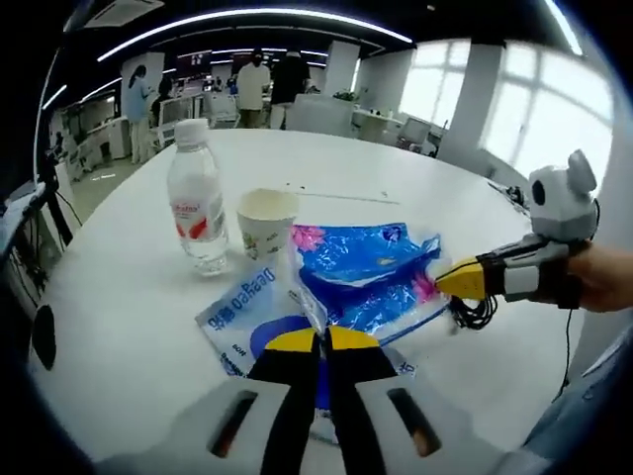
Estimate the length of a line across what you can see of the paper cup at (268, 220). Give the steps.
True span ≈ 7.9 cm
Opposite edges: (268, 190), (268, 256)
Span in the image = 256 - 190 = 66 px
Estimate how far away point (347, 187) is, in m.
0.478
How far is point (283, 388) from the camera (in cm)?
5.4
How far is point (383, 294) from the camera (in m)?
0.146
